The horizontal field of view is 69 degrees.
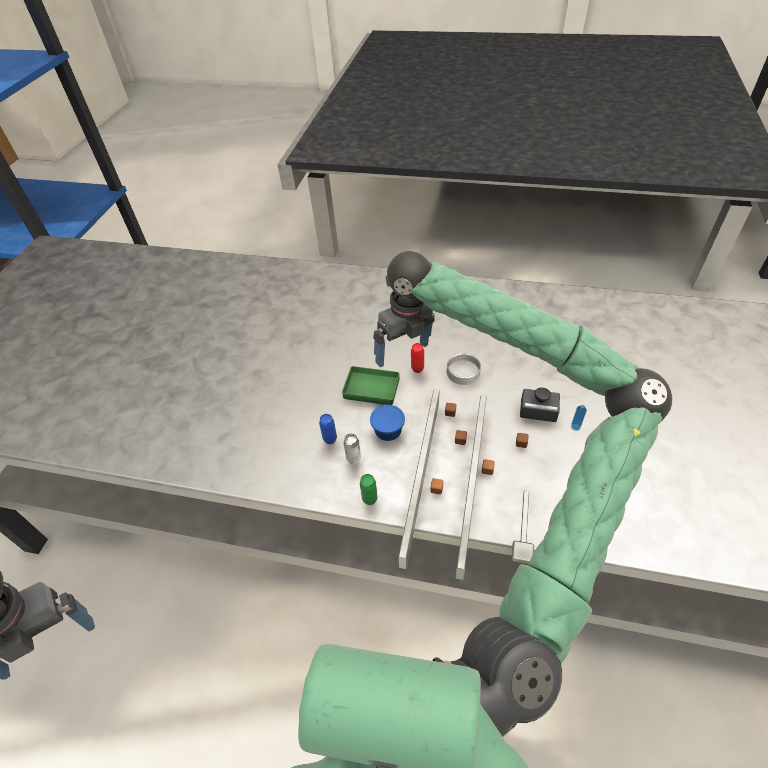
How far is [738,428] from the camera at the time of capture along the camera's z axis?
4.888 feet

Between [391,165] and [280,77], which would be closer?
[391,165]

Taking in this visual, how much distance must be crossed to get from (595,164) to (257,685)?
2.81 m

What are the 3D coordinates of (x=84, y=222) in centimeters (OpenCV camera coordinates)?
(-137.2, -74.0, 255.7)

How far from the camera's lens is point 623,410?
104.0 centimetres

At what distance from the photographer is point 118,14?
5.37 meters

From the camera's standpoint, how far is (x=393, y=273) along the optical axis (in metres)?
1.05

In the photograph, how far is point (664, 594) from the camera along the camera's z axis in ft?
5.62

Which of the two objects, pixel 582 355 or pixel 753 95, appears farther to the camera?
pixel 753 95

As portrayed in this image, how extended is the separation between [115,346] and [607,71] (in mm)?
3496

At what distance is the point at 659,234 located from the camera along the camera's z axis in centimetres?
362.8

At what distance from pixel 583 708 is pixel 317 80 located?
554.5 cm

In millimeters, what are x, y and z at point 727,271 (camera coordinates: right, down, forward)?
(2062, -675, 3350)

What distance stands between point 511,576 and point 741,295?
2453 millimetres

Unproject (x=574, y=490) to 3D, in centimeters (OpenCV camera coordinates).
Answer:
(33.7, 18.8, 98.7)

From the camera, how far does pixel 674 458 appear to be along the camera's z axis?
1439 mm

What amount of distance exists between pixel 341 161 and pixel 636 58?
227.5 cm

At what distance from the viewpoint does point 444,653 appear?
2024 millimetres

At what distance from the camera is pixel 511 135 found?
3098mm

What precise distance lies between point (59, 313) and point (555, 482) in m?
1.73

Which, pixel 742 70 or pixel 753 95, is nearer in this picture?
pixel 753 95

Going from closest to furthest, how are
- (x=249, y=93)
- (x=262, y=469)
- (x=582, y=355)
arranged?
(x=582, y=355), (x=262, y=469), (x=249, y=93)

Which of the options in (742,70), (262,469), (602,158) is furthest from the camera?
(742,70)
